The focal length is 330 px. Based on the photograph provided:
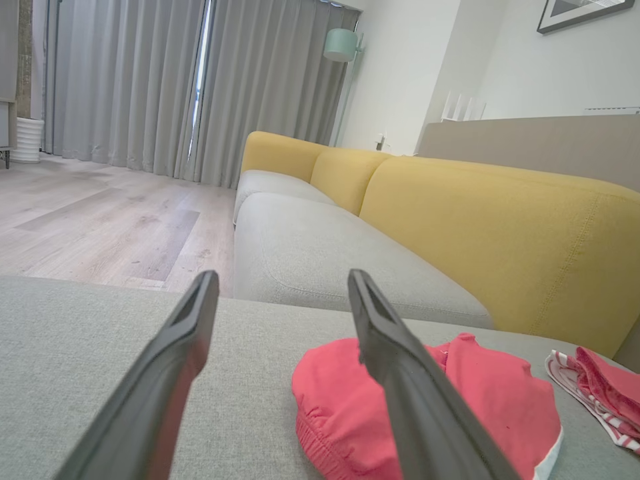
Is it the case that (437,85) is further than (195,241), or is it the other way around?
(437,85)

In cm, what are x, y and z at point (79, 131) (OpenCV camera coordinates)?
(-239.4, -109.5, 300.1)

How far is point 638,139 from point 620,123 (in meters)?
0.075

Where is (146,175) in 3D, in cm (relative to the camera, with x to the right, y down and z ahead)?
(-171.4, -64.2, 306.8)

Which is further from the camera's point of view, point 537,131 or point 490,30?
point 490,30

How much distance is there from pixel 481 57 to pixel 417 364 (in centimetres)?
225.6

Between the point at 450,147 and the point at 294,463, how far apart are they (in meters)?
1.718

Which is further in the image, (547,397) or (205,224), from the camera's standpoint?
(205,224)

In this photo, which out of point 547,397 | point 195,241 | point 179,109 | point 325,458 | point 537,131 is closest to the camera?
point 325,458

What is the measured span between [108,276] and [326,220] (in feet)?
2.672

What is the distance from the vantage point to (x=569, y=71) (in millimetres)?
1456

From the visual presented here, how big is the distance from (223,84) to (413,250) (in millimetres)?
2912

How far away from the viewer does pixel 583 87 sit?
54.61 inches

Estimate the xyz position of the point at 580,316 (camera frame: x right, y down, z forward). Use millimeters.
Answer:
(573, 169, 761)

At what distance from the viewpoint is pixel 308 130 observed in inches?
141.79

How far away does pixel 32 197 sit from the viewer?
5.500 ft

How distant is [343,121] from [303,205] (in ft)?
7.225

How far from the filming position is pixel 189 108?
323.7cm

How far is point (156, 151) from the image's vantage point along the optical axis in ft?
10.621

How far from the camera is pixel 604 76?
1.313 metres

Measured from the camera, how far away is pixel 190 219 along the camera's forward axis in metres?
2.022

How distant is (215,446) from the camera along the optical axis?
0.209 meters

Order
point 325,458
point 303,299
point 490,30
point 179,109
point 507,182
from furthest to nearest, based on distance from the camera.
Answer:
point 179,109 → point 490,30 → point 507,182 → point 303,299 → point 325,458
